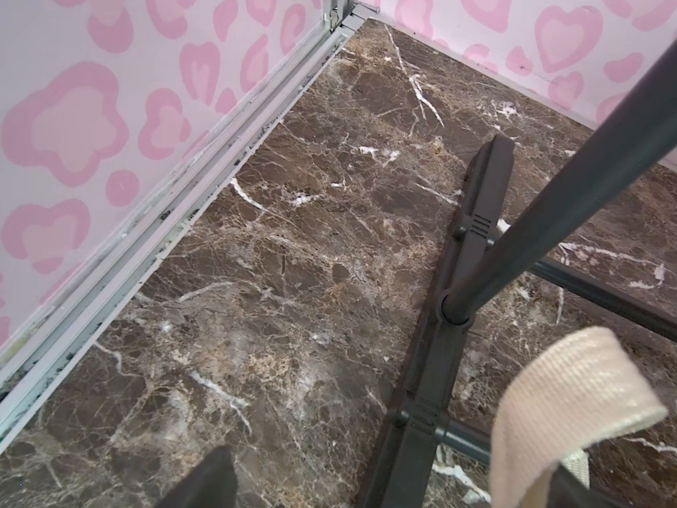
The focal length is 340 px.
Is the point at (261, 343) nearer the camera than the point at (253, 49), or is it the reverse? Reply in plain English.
The point at (261, 343), it seems.

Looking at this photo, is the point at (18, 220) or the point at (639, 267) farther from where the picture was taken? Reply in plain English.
The point at (639, 267), I'd say.

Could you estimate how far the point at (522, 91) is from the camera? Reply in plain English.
Estimated at 0.441 m.

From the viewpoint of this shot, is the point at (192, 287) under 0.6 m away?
Yep

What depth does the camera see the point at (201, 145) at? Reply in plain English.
It's roughly 0.406 m from the lens.

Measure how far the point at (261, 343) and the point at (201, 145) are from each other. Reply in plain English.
Approximately 0.236 m.

